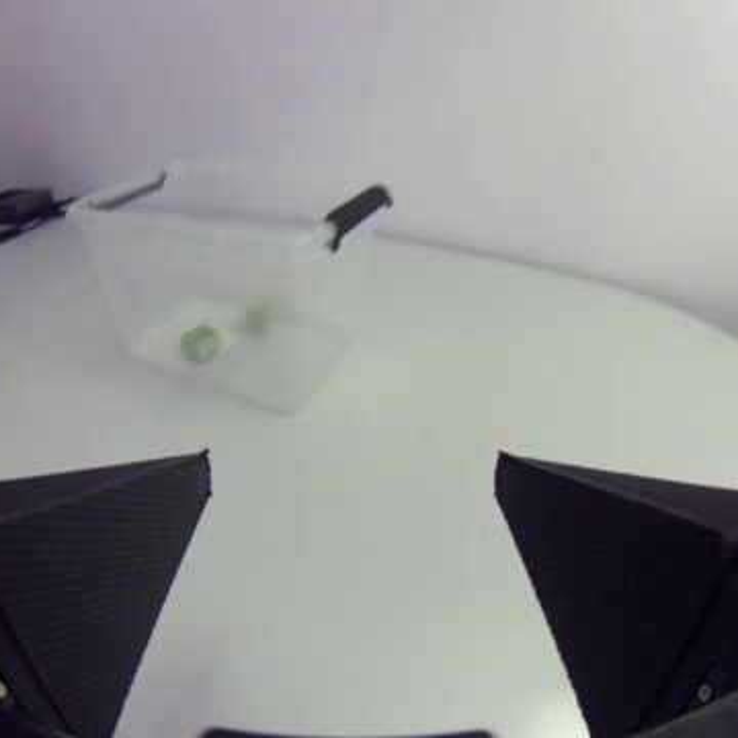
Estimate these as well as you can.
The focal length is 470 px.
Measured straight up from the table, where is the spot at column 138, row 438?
0.0cm

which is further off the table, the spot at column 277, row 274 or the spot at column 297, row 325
the spot at column 277, row 274

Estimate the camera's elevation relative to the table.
29.8cm

